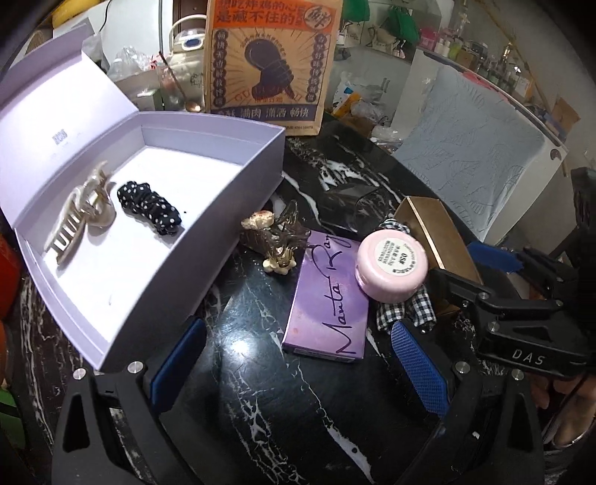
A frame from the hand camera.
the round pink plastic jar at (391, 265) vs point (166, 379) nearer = point (166, 379)
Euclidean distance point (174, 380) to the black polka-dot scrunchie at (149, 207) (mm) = 141
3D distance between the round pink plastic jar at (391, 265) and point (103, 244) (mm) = 241
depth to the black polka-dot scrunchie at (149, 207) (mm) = 155
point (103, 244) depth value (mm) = 157
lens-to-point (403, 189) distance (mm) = 251
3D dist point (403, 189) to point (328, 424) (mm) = 256
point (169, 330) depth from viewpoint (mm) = 116
